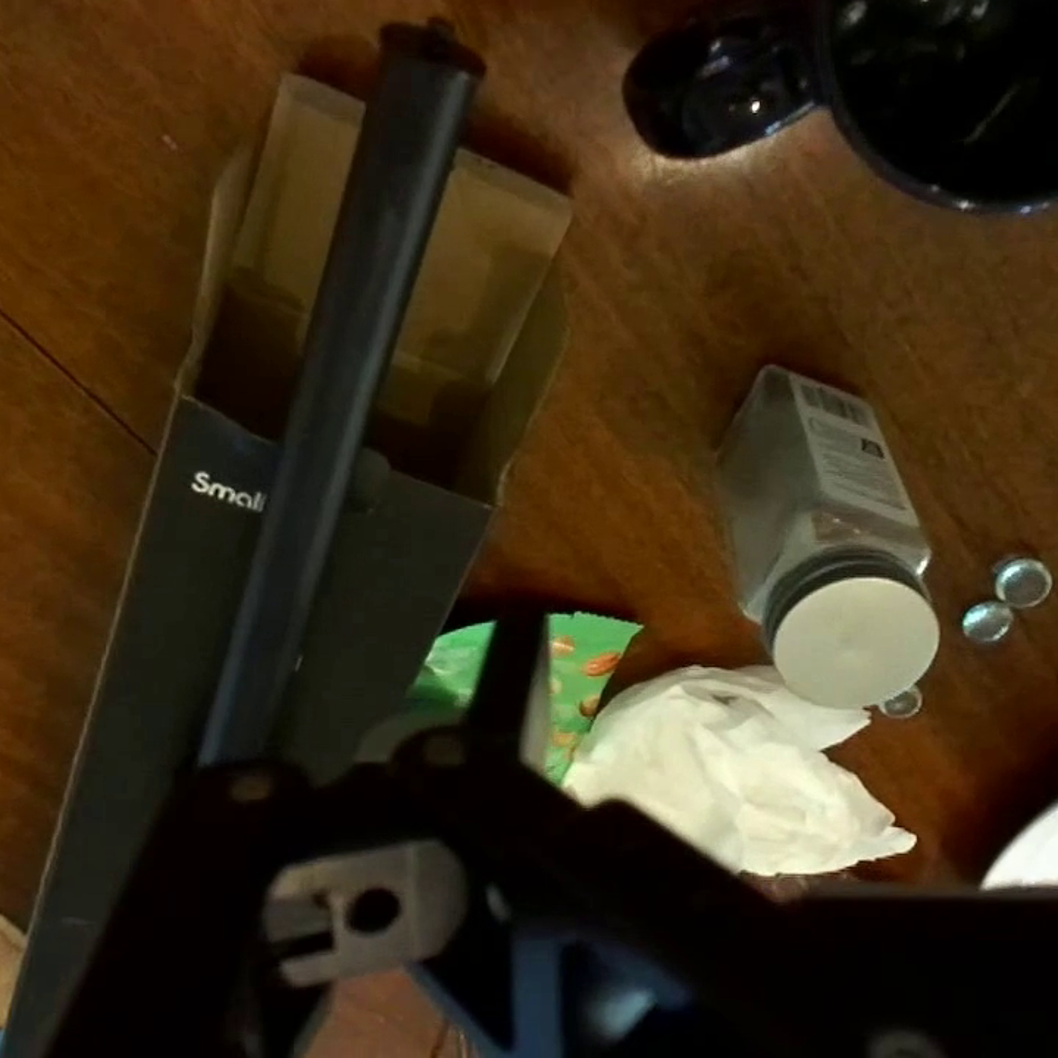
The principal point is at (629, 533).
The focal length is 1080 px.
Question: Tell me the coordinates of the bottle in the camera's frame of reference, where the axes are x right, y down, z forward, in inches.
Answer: (2.0, -0.6, 11.4)

